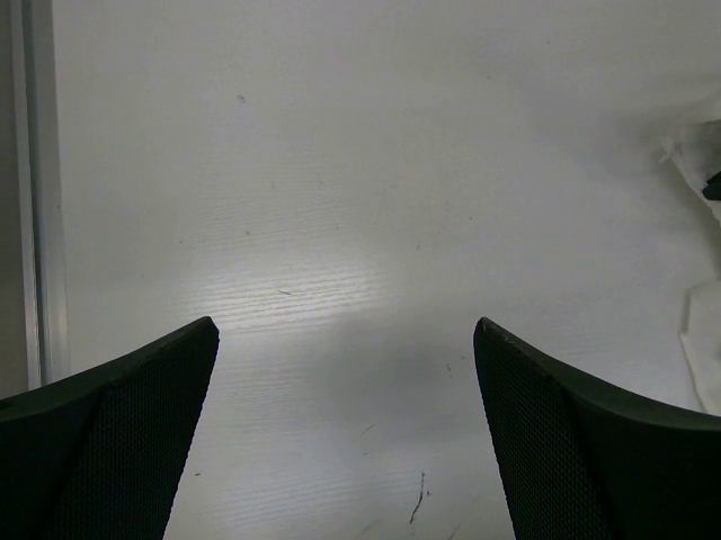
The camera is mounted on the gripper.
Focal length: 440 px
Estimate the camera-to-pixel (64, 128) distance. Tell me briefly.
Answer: 36.2 centimetres.
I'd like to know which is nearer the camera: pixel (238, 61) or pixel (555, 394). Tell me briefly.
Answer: Pixel (555, 394) is nearer.
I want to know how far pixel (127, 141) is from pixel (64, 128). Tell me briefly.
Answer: Just about 5.3 centimetres.
